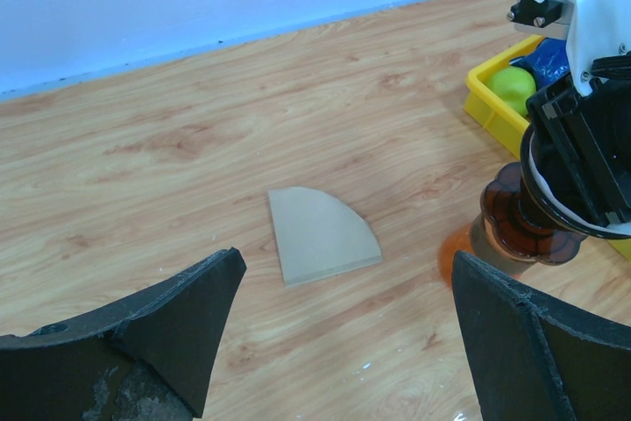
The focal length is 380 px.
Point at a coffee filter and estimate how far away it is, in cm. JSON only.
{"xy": [322, 232], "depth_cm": 43.5}
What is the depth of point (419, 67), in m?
0.591
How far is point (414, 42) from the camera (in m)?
0.616
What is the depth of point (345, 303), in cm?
41.3
